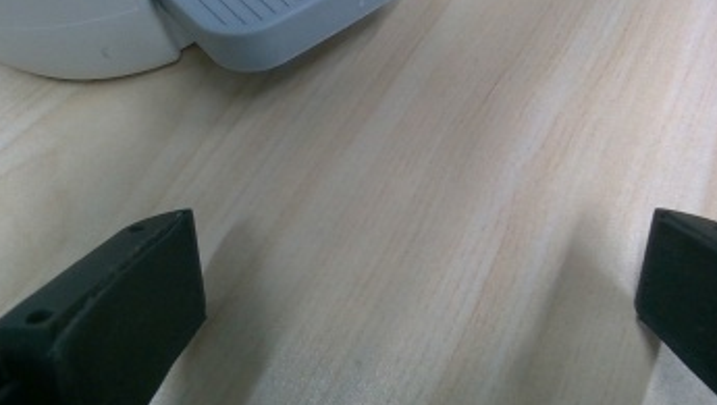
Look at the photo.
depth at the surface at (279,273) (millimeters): 102
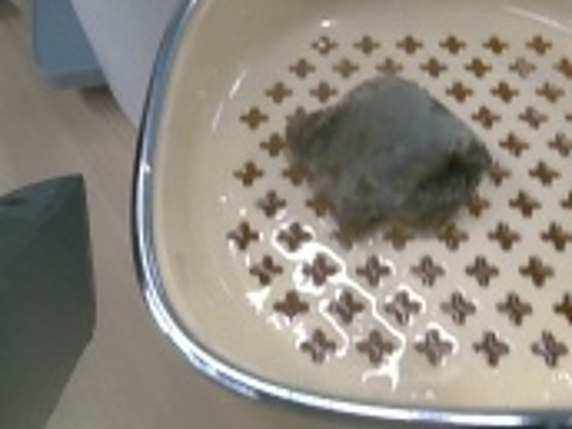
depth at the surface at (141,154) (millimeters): 163
